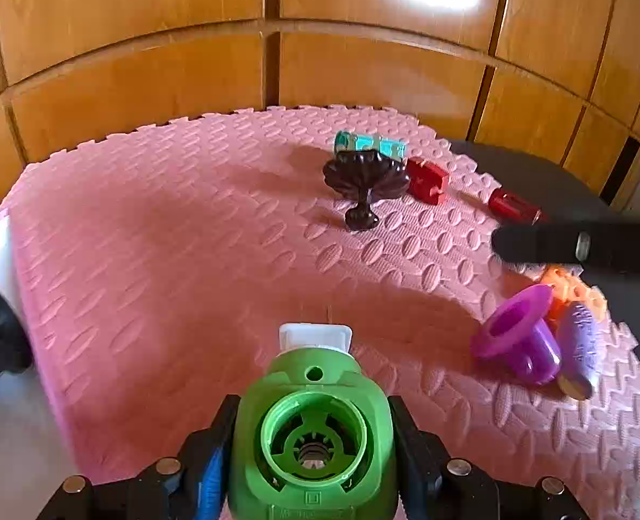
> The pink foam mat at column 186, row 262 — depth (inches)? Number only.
8.0
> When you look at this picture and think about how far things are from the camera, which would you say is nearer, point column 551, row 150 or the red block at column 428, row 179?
red block at column 428, row 179
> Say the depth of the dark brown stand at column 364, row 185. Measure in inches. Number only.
9.2
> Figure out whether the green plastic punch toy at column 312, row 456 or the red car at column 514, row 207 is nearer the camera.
green plastic punch toy
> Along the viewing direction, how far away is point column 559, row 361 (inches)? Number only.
5.5
